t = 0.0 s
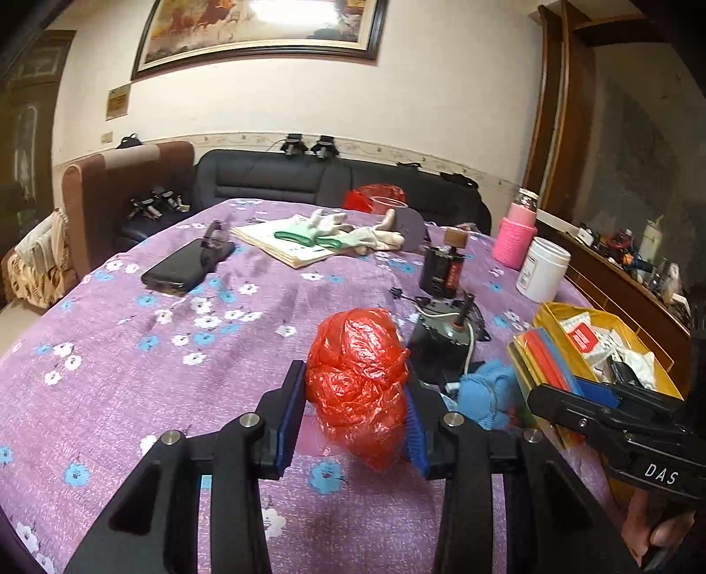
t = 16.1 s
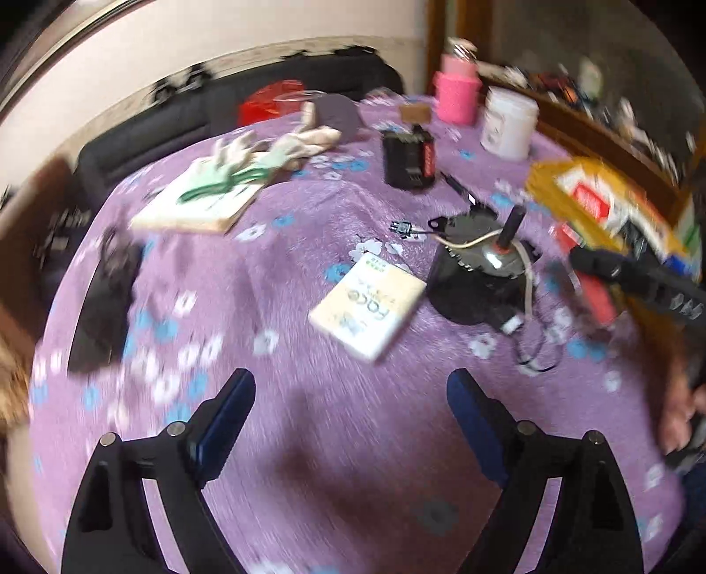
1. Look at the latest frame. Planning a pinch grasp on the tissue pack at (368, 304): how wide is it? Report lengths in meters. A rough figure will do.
0.05 metres or so.
